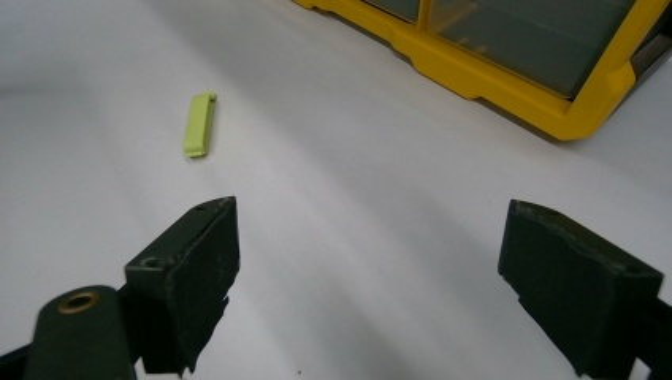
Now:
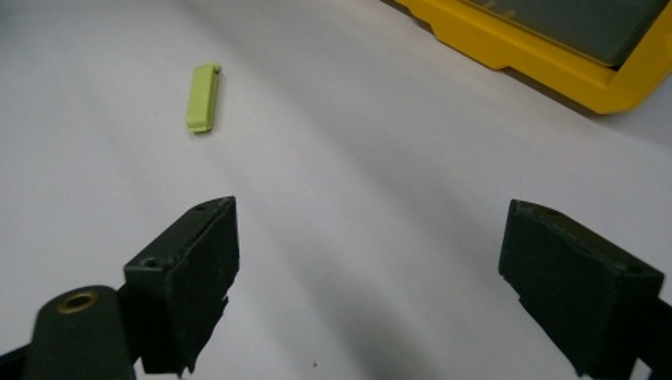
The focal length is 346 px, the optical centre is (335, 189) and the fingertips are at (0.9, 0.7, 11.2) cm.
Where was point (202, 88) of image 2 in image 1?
[199, 116]
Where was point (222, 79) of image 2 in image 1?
[218, 107]
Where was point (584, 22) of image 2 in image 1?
[542, 59]
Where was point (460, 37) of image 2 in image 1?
[436, 69]
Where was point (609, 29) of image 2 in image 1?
[563, 65]
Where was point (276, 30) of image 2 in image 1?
[269, 62]
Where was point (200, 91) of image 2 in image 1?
[197, 118]
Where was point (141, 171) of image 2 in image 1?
[140, 192]
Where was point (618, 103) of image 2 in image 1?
[576, 131]
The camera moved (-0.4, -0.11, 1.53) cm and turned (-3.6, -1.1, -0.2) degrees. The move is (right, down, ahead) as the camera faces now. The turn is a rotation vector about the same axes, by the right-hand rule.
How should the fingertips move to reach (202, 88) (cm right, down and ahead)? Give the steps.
Same point in image 1: (199, 116)
Lens distortion: small
With the camera's turn undone = (199, 116) rotated by (3.6, 1.1, 0.2) degrees = (205, 93)
Shift in y = 93 − 88 = 5 px, too small to triangulate
Depth by eye ≈ 22.5 cm
Right of the camera = (x − centre x) × depth ÷ focal length = (202 − 335) × 22.5 ÷ 346 = -8.6 cm
Down from the camera = (y − centre y) × depth ÷ focal length = (88 − 189) × 22.5 ÷ 346 = -6.6 cm
From the fingertips = (right, down, depth) − fingertips = (-8.6, -6.6, 22.5) − (0.9, 0.7, 11.2) = (-9.5, -7.3, 11.3) cm
Between the fingers? no
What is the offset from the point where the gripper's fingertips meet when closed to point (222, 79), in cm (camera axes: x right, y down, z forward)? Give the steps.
Same point in image 1: (218, 107)
Lens distortion: small
With the camera's turn undone = (218, 107) rotated by (3.6, 1.1, 0.2) degrees = (224, 84)
Shift in y = 84 − 79 = 5 px, too small to triangulate
Depth by eye ≈ 24.3 cm
Right of the camera = (x − centre x) × depth ÷ focal length = (222 − 335) × 24.3 ÷ 346 = -7.9 cm
Down from the camera = (y − centre y) × depth ÷ focal length = (79 − 189) × 24.3 ÷ 346 = -7.7 cm
From the fingertips = (right, down, depth) − fingertips = (-7.9, -7.7, 24.3) − (0.9, 0.7, 11.2) = (-8.8, -8.4, 13.1) cm
Between the fingers? no
